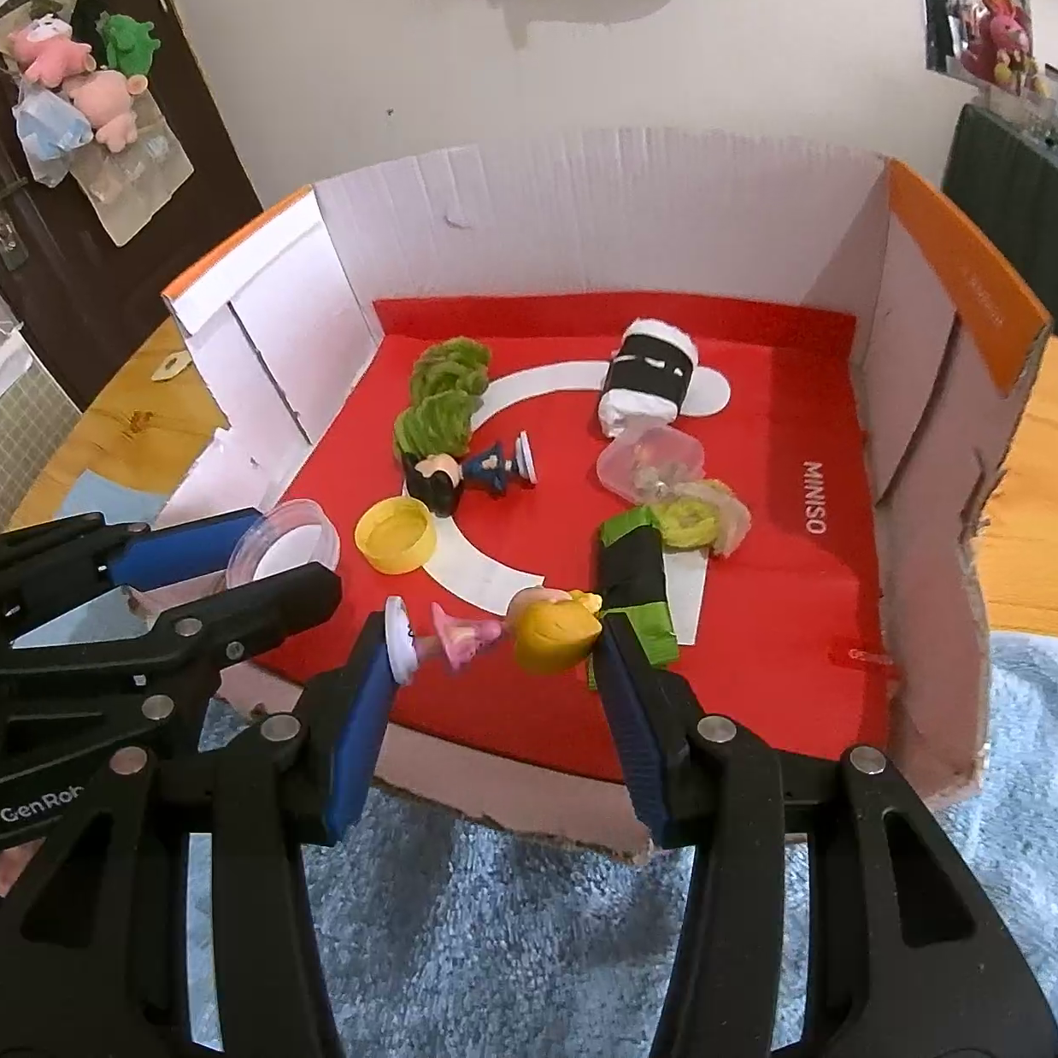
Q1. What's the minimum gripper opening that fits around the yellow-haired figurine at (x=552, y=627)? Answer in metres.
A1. 0.020

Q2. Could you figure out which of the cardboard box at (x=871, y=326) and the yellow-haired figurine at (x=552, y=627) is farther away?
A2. cardboard box

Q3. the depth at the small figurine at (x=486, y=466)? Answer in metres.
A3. 0.199

